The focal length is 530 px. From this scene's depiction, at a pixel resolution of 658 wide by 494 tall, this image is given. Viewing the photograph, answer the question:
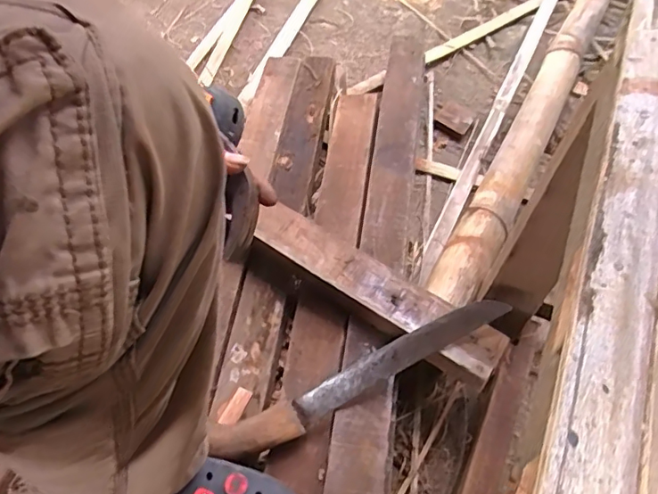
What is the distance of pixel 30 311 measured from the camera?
14.4cm

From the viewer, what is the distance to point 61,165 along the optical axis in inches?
5.56

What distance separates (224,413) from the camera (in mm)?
571

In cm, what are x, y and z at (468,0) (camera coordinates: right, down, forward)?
(30.4, -53.8, 115.4)

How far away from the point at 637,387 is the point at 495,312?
349 mm

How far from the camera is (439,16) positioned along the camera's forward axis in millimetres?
1125

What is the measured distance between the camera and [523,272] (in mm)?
542

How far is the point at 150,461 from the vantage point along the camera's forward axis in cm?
41.0

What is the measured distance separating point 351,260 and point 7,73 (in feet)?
1.601

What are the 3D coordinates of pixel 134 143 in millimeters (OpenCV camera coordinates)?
(-57, -31, 156)

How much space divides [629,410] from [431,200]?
0.667 m

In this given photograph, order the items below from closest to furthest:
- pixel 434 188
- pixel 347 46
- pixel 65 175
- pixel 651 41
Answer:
pixel 65 175 < pixel 651 41 < pixel 434 188 < pixel 347 46

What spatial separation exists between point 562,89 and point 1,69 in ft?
2.913

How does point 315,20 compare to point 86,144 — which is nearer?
point 86,144

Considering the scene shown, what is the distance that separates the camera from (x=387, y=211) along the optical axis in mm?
689

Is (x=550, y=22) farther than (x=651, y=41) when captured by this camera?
Yes

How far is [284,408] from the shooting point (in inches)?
21.17

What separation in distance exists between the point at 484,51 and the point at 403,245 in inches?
22.91

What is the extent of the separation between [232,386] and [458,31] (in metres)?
0.869

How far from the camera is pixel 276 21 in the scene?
43.22 inches

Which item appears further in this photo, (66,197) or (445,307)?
(445,307)

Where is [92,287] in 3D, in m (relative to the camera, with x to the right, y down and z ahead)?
(-0.068, 0.012, 0.152)

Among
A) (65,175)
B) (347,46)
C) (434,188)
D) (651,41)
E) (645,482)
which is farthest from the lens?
(347,46)
